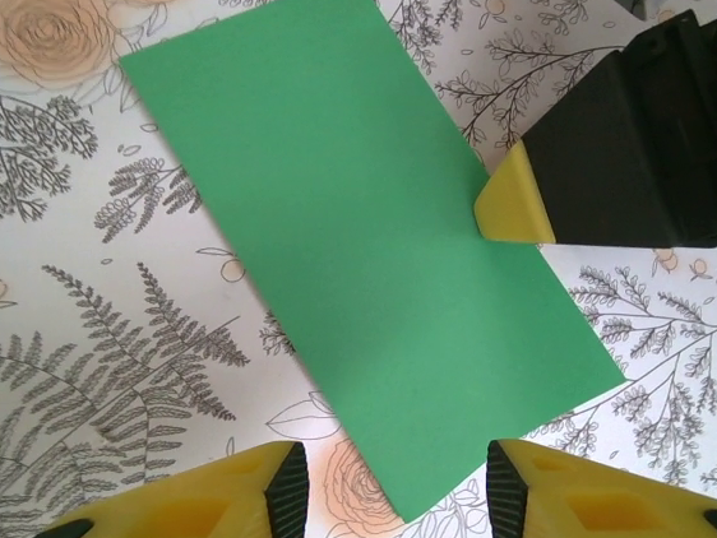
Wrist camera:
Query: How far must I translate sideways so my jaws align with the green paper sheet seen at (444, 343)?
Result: 0.019 metres to the right
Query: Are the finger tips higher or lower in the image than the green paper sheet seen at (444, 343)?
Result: lower
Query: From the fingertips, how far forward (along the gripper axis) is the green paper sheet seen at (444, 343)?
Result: 0.088 metres
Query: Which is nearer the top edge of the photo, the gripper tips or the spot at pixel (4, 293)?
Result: the spot at pixel (4, 293)
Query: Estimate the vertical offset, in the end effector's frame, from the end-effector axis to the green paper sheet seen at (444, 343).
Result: 0.031 metres down
